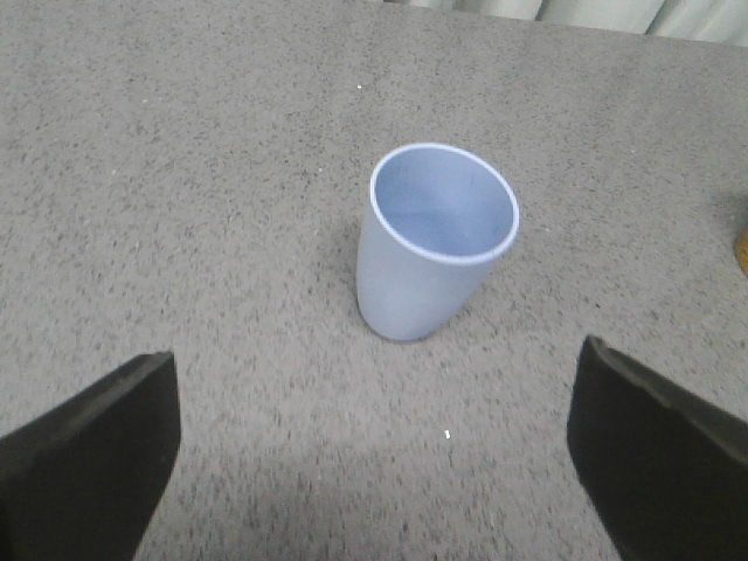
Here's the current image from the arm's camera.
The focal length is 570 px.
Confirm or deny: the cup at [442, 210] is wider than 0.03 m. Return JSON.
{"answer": true}
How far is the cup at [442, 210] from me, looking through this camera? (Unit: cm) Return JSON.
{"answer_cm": 34.1}
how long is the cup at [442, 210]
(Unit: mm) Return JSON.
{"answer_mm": 114}
